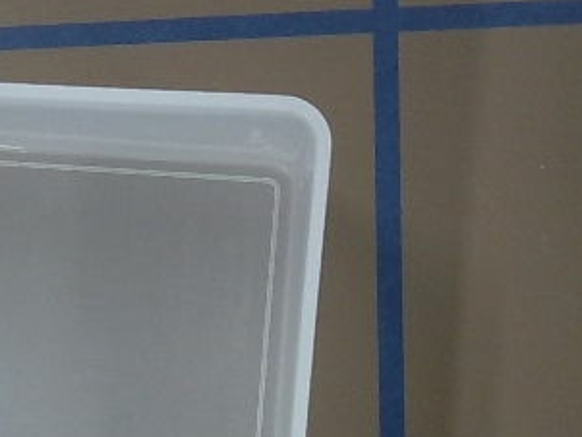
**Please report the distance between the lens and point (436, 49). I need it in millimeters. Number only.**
376

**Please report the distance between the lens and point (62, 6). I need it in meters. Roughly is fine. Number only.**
0.38

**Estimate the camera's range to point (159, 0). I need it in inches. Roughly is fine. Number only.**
15

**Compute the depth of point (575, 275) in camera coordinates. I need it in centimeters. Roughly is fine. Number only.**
37

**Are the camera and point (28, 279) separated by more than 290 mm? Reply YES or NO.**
YES

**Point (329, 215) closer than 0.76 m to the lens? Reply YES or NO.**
YES

